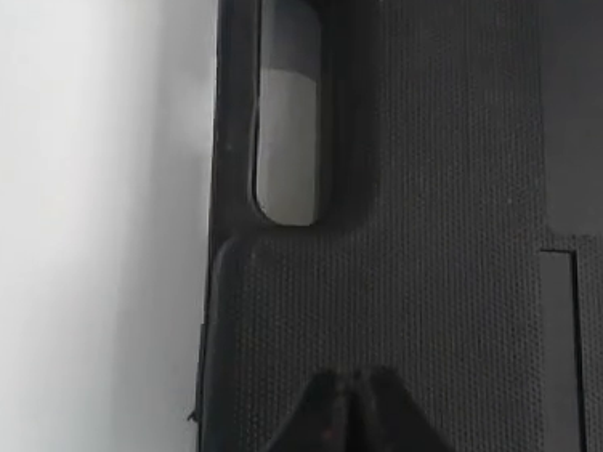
Find which of pixel column 186, row 50 and pixel column 435, row 125 lies farther from the camera.
Answer:
pixel column 186, row 50
Pixel column 525, row 56 closer than 490 mm to the lens? Yes or no?
Answer:
Yes.
What's farther from the viewpoint: pixel column 154, row 439 or pixel column 244, row 356?
Answer:
pixel column 154, row 439
Work out how far pixel column 369, row 230 is from the camera's viewpoint. (in millimeters)
Answer:
241
